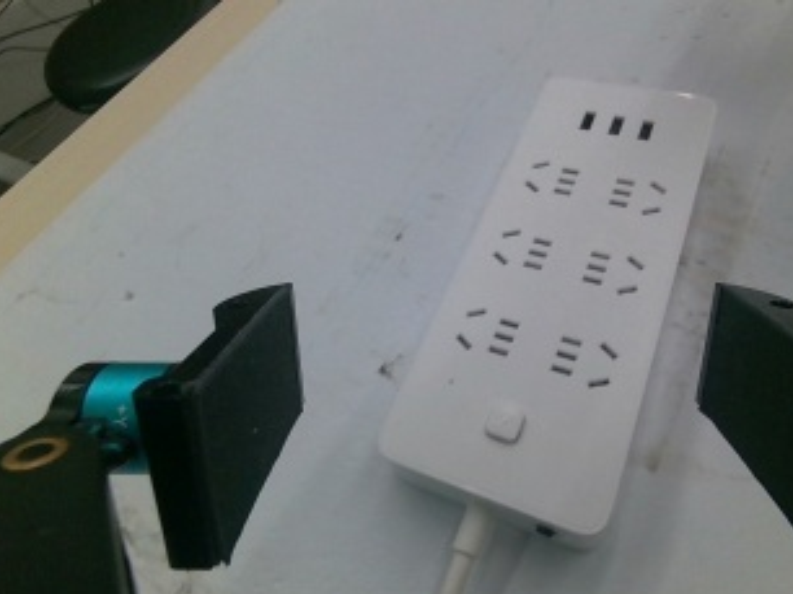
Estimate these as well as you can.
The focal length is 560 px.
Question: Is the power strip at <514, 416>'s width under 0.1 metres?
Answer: Yes

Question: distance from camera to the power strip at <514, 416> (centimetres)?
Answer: Approximately 20.2 centimetres.

